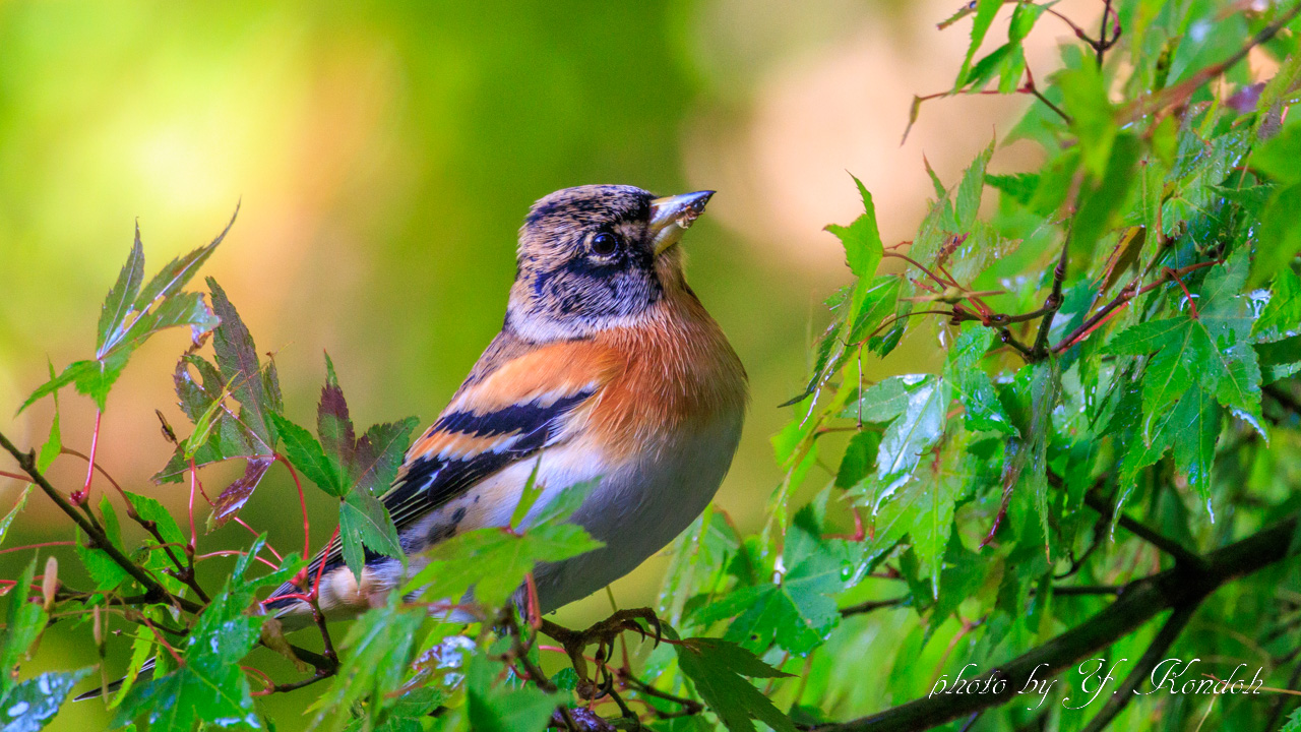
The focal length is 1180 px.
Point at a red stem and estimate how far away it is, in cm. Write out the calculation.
Position in the image: (301, 505)
Endpoints: (283, 454), (310, 555)
Apparent size = √((310 − 283)² + (555 − 454)²) = 105 px
Actual size ≈ 1.9 cm
Distance = focal length × actual size ÷ apparent size = 1180 × 1.9 ÷ 105 = 21.4 cm
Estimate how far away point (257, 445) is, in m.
0.223
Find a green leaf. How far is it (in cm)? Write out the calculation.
Position in the image: (138, 320)
Endpoints: (18, 409), (237, 214)
Apparent size = √((237 − 18)² + (409 − 214)²) = 293 px
Actual size ≈ 5.1 cm
Distance = focal length × actual size ÷ apparent size = 1180 × 5.1 ÷ 293 = 20.5 cm
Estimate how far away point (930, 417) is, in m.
0.237
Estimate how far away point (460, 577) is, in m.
0.177
